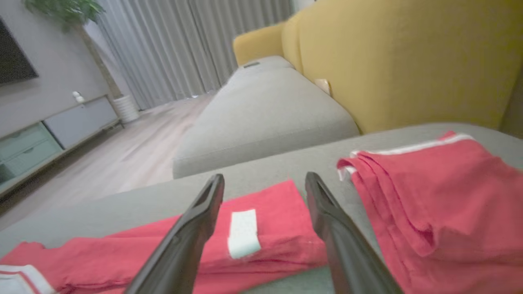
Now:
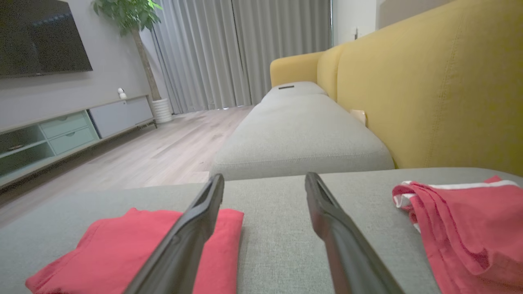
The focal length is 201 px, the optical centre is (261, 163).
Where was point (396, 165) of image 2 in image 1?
[361, 132]
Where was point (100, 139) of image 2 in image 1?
[63, 150]
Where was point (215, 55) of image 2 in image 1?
[172, 40]
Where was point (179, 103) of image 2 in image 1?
[145, 97]
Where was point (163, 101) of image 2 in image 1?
[126, 99]
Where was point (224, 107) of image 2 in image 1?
[193, 95]
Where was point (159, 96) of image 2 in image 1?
[120, 93]
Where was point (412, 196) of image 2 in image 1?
[354, 171]
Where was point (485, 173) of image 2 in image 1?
[444, 128]
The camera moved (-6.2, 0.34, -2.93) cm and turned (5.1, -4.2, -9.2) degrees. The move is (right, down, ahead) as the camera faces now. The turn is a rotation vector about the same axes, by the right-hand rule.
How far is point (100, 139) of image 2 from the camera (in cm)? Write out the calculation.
In image 1: (63, 150)
Lens distortion: too large to triangulate
Depth by eye: about 209.7 cm
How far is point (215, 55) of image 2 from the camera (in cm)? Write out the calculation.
In image 1: (172, 40)
Lens distortion: small
With the camera's turn undone = (172, 40) rotated by (-5.1, 4.2, 9.2) degrees = (211, 56)
Disparity in x = 211 - 215 = -4 px, too small to triangulate
Depth by eye: about 348.2 cm
